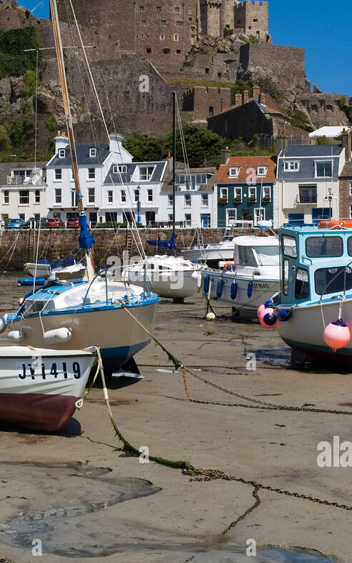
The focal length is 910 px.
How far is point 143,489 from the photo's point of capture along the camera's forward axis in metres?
8.67

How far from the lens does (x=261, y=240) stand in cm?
2521

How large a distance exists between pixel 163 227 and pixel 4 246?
10.8 metres

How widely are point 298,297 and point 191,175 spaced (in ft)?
167

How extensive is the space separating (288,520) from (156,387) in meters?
6.84

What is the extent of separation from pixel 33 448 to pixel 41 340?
419 centimetres

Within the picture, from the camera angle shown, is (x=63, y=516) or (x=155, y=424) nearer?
(x=63, y=516)

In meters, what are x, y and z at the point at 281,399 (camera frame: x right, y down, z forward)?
(1.56, 1.75, 13.49)

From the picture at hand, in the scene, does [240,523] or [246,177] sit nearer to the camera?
[240,523]

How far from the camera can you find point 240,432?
37.0 feet

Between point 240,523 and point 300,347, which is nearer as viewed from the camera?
point 240,523

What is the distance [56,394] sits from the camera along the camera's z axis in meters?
11.0

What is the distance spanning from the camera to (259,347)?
19890mm

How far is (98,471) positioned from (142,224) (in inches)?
2112

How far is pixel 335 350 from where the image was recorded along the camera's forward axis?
1584 cm

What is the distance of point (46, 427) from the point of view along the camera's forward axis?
11.1 meters

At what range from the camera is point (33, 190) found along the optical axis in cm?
7091

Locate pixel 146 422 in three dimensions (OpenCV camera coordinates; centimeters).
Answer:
(-39, 184, 1185)

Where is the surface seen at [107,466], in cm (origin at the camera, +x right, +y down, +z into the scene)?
(-73, 197, 964)

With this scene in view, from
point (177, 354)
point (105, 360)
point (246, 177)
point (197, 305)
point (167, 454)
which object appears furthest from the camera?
point (246, 177)

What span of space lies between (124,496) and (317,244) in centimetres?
899

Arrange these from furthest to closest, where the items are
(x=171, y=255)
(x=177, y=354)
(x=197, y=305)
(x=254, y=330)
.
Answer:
(x=171, y=255), (x=197, y=305), (x=254, y=330), (x=177, y=354)

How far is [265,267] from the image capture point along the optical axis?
80.3 feet
